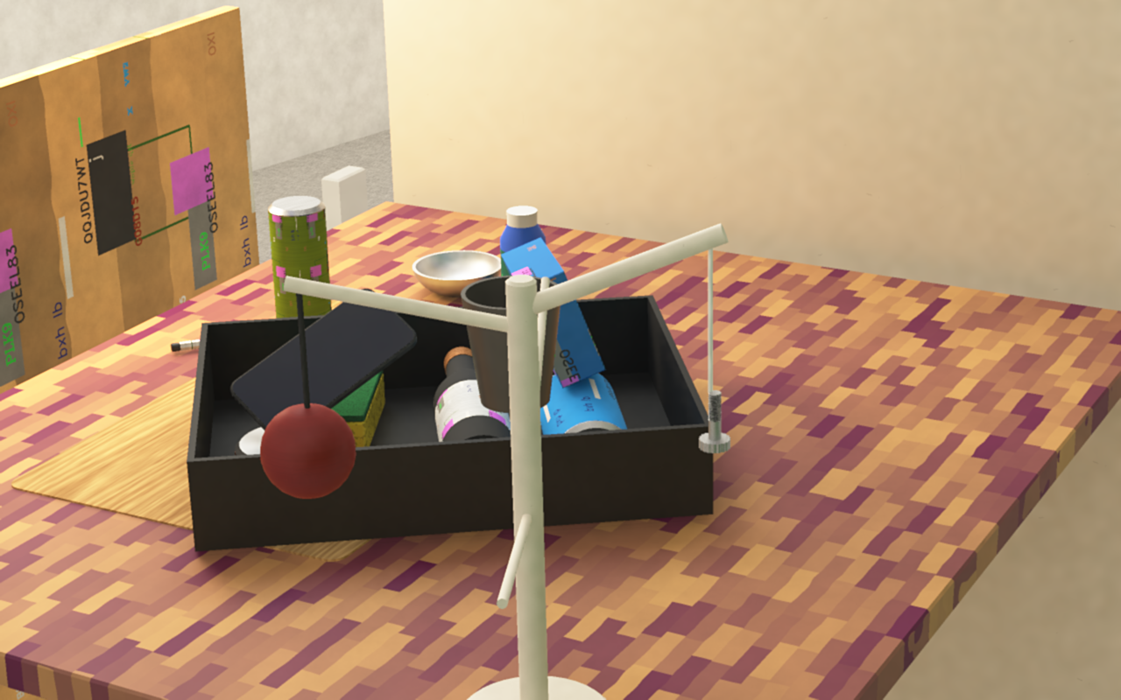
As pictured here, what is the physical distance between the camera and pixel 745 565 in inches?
63.58

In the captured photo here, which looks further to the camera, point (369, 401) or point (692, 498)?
point (369, 401)

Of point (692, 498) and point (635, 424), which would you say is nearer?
point (692, 498)

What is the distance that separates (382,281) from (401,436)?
1.355 ft

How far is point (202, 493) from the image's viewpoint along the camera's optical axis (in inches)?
64.45

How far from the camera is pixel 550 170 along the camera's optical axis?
7.875 feet

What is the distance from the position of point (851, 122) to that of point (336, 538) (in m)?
0.808

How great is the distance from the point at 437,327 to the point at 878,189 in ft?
1.775

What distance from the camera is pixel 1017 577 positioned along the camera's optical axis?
228.6 cm

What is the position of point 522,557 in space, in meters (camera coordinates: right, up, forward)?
(-0.024, -0.129, 1.348)

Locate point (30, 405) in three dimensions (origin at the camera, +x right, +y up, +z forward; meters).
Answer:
(-0.473, -0.050, 1.938)

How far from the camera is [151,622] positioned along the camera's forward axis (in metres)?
1.554

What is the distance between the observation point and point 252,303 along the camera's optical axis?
2175 millimetres

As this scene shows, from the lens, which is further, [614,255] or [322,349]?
[614,255]

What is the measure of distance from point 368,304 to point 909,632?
47.5 cm

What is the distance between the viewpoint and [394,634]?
152.9cm

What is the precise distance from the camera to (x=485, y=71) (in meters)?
2.399
